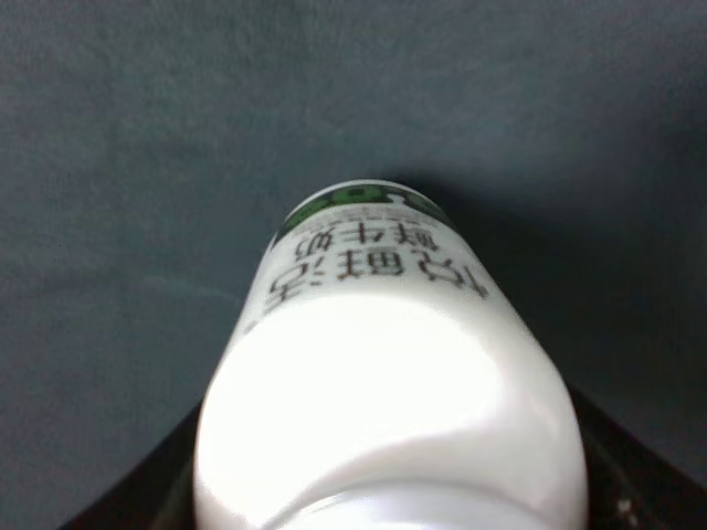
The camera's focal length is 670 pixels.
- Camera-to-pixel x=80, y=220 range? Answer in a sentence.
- It's roughly 21.7cm from the lens.
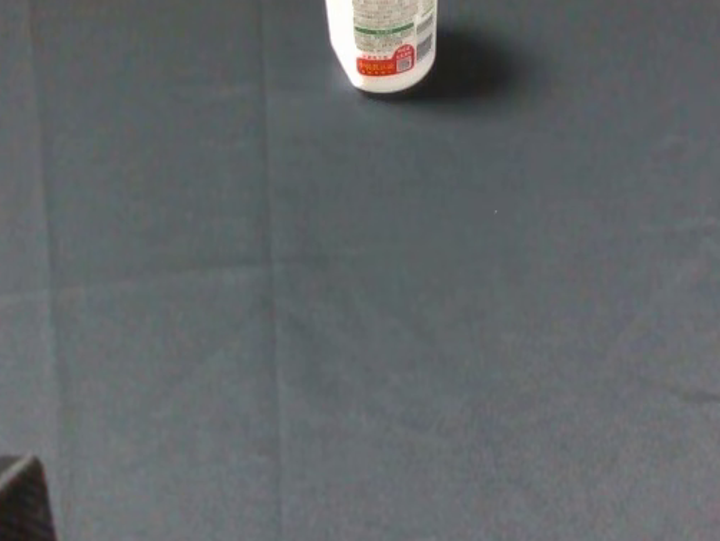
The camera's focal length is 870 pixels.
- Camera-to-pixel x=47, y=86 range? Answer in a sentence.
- It's roughly 46.6cm from the lens.
